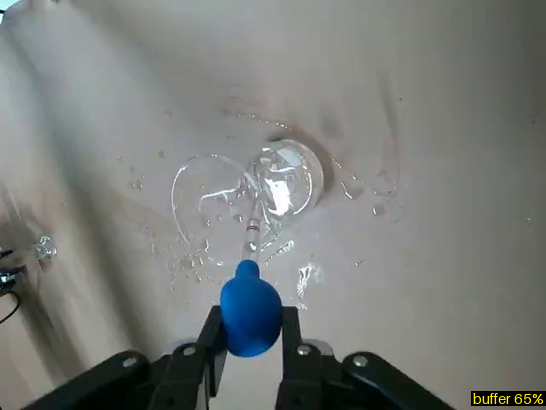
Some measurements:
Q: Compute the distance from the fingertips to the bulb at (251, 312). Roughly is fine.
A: It's 1 inch.
